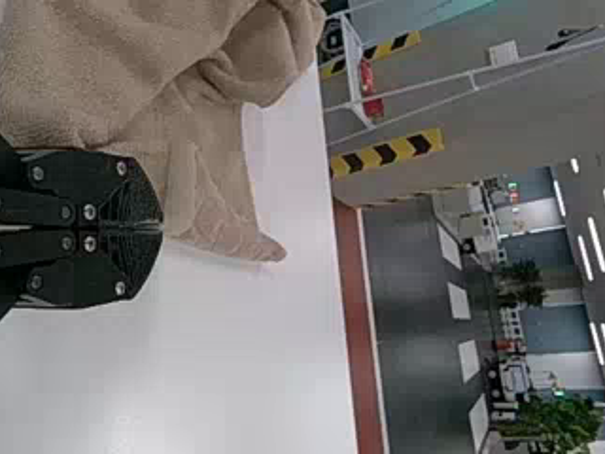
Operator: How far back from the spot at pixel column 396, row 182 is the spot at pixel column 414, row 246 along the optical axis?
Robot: Depth difference is 2.25 m.
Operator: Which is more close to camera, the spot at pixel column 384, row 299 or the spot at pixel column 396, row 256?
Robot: The spot at pixel column 384, row 299 is in front.
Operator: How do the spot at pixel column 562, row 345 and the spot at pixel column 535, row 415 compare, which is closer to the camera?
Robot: The spot at pixel column 535, row 415 is nearer the lens.
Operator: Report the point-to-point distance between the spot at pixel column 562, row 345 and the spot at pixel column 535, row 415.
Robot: Roughly 5.64 m in a straight line.
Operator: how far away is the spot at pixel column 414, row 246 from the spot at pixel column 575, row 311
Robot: The distance is about 10.10 m.
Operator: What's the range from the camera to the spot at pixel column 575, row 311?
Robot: 12.06 m or so.
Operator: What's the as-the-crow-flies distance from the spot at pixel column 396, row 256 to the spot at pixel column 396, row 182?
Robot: Just about 1.57 m.
